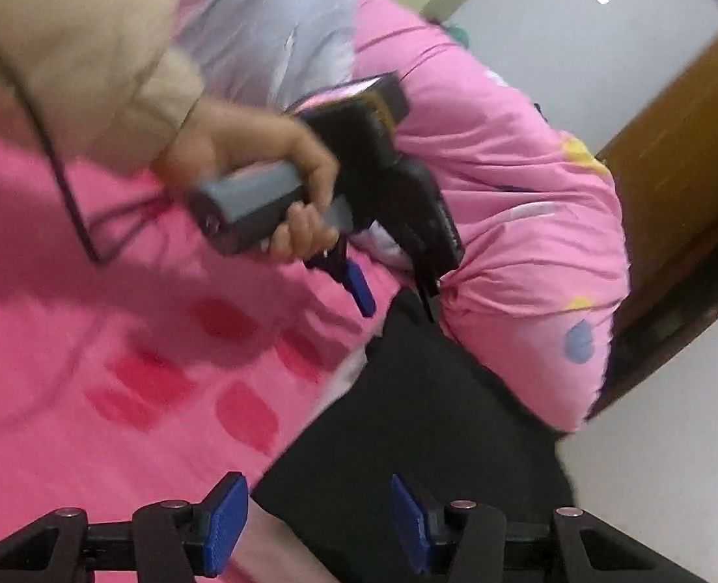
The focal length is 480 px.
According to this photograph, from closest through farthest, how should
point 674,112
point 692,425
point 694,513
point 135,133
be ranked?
point 135,133
point 694,513
point 692,425
point 674,112

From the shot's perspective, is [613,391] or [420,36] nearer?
[420,36]

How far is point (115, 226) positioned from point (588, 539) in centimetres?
33.1

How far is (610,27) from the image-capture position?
1.94m

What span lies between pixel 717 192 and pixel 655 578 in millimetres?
2649

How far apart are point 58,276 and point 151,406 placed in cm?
9.9

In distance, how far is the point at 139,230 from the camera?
323 millimetres

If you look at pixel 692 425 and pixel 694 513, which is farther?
pixel 692 425

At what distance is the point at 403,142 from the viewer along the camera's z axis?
523mm

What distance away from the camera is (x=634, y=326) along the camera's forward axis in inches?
95.70

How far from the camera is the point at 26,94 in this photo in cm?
16.2

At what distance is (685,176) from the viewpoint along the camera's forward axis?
1870mm

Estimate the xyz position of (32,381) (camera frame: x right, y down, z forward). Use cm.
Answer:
(-15.3, 3.7, 18.7)

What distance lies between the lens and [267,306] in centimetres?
36.1

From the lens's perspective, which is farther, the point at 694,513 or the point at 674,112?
the point at 674,112

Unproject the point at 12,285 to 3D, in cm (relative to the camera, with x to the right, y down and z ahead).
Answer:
(-18.7, -1.0, 21.4)

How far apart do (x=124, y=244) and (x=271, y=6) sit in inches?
11.41

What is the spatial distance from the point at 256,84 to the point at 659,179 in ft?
6.88

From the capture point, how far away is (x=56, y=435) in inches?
7.01

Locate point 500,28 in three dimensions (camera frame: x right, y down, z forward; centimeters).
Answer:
(72.9, -135.5, 212.4)

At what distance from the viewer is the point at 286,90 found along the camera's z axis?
422mm

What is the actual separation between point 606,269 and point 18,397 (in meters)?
0.54

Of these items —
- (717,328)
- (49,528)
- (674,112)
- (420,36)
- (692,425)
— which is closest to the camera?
(49,528)
